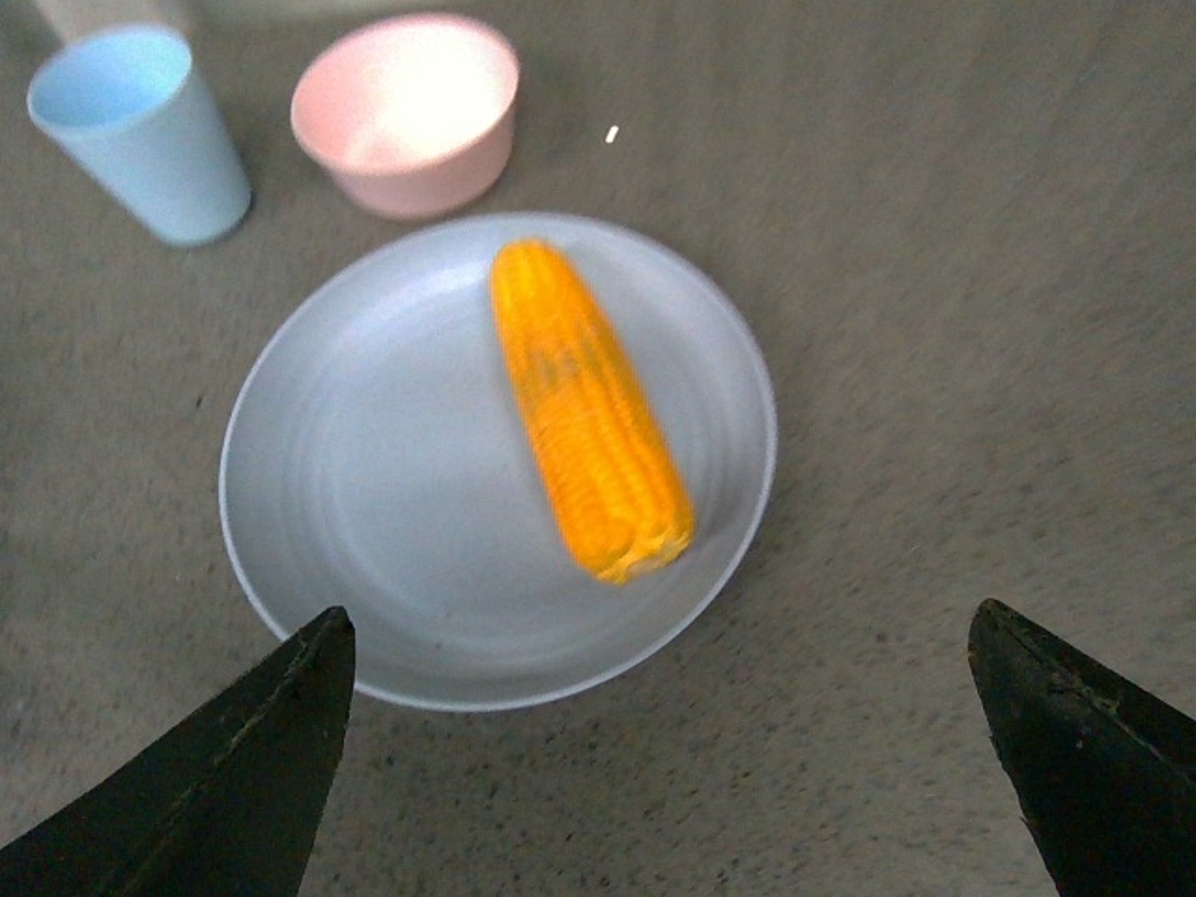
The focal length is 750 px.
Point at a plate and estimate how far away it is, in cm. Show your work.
Pixel: (384, 496)
Edges: (221, 461), (774, 461)
Apparent size = 774 - 221 = 553 px
Actual size ≈ 22.1 cm
Distance from the camera = focal length × actual size / apparent size = 750 × 22.1 / 553 = 30.0 cm
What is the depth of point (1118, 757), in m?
0.07
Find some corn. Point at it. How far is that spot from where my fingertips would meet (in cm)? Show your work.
Where the fingertips would meet: pixel (656, 624), depth ≈ 10.0 cm
Corn: pixel (608, 471), depth ≈ 26.1 cm
Ahead = object depth - fingertip depth = 26.1 - 10.0 = 16.1 cm
Right of the fingertips ≈ -0.4 cm
Down from the fingertips ≈ -1.7 cm
Distance = √(ahead² + right² + down²) = √(16.1² + (-0.4)² + (-1.7)²) = 16.2 cm
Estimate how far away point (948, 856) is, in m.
0.24
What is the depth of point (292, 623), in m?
0.27
